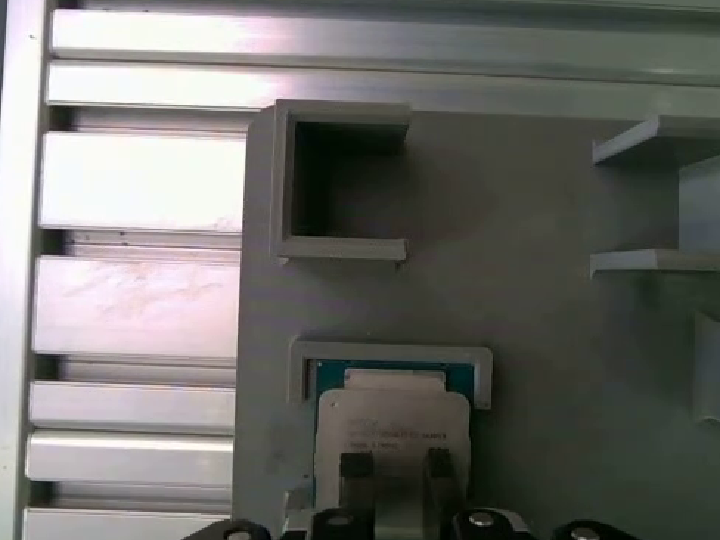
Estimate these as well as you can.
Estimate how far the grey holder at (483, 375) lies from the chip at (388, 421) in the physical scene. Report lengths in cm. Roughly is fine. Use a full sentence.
A straight line from the chip at (388, 421) to the grey holder at (483, 375) would be 3 centimetres long.

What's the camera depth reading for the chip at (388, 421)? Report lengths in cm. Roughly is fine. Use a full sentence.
In this image, the depth of the chip at (388, 421) is roughly 16 centimetres.

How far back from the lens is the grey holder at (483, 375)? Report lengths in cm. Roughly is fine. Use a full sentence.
The grey holder at (483, 375) lies at roughly 17 centimetres from the camera.

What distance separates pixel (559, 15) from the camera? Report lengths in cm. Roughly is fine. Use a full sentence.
From the lens, pixel (559, 15) is about 19 centimetres away.

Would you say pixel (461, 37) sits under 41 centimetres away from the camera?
Yes.

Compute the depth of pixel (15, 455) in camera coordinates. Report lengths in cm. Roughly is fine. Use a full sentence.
The photo places pixel (15, 455) at a depth of 19 centimetres.

